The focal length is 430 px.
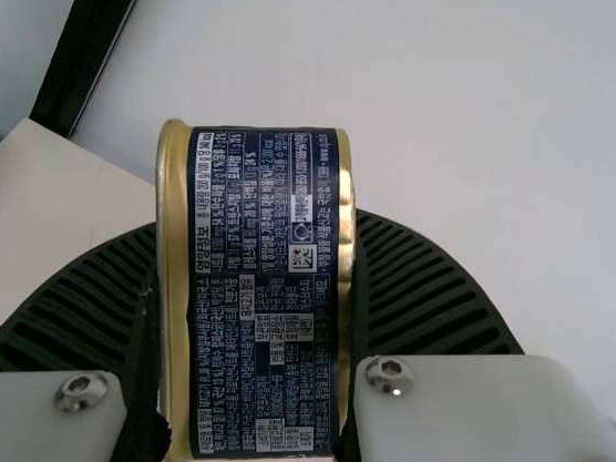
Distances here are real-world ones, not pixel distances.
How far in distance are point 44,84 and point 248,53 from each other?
199mm

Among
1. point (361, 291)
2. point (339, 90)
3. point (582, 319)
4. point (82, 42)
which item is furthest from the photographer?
point (582, 319)

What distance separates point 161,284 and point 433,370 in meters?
0.06

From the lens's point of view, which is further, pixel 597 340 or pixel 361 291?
pixel 597 340

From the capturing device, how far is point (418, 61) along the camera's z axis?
0.43 meters

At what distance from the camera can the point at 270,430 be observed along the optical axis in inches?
4.30

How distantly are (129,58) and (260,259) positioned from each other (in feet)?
1.33

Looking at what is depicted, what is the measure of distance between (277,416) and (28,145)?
16.24 inches

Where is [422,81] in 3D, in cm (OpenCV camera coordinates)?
(11.8, -15.4, 44.0)

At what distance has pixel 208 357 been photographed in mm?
105

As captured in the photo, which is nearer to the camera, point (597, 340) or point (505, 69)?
point (505, 69)

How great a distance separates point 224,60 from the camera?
0.42 metres

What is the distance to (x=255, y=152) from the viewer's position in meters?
0.10

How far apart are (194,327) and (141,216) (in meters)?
0.37

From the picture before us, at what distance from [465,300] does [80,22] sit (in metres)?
0.41

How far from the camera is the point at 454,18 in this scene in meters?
0.40

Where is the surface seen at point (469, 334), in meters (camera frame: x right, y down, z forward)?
(0.032, 0.020, 0.086)

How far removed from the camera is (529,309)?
677 millimetres

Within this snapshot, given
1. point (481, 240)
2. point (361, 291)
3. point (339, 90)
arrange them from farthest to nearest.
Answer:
point (481, 240) > point (339, 90) > point (361, 291)

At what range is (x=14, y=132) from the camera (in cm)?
40.1

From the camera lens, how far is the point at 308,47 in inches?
16.41

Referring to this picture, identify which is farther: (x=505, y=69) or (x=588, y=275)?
(x=588, y=275)

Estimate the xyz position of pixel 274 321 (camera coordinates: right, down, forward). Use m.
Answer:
(-0.008, 0.022, 0.106)
